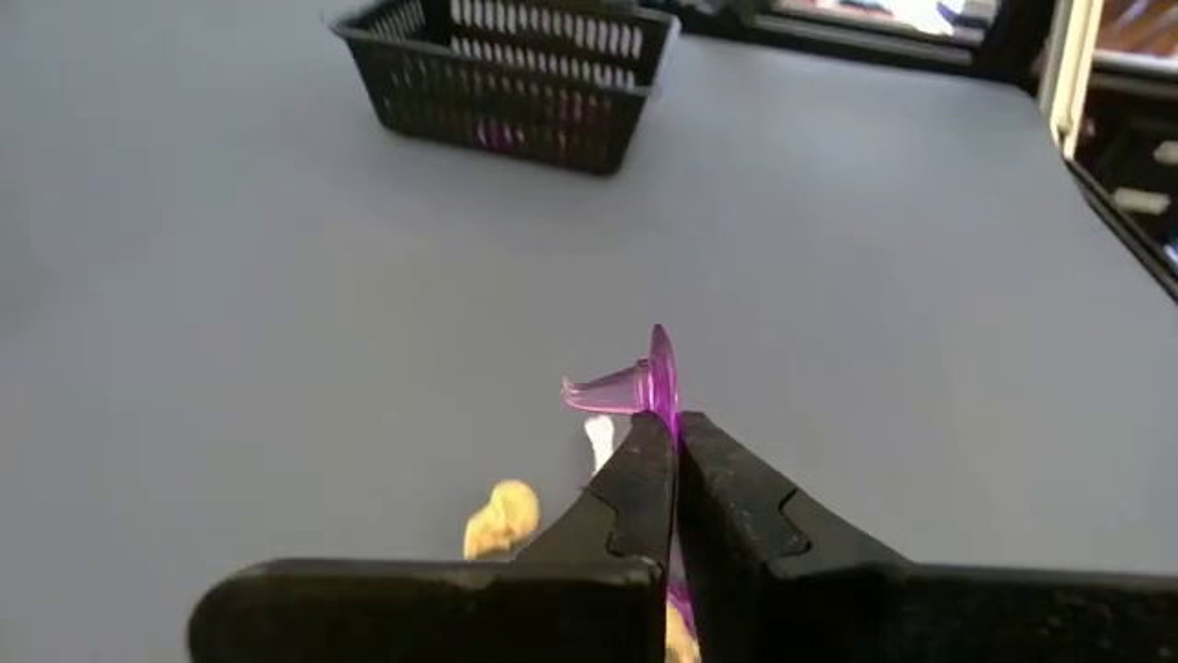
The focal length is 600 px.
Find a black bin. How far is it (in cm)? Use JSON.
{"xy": [505, 76], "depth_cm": 27.0}
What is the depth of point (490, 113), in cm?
28.7
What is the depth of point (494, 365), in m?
0.210
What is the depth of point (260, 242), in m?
0.240
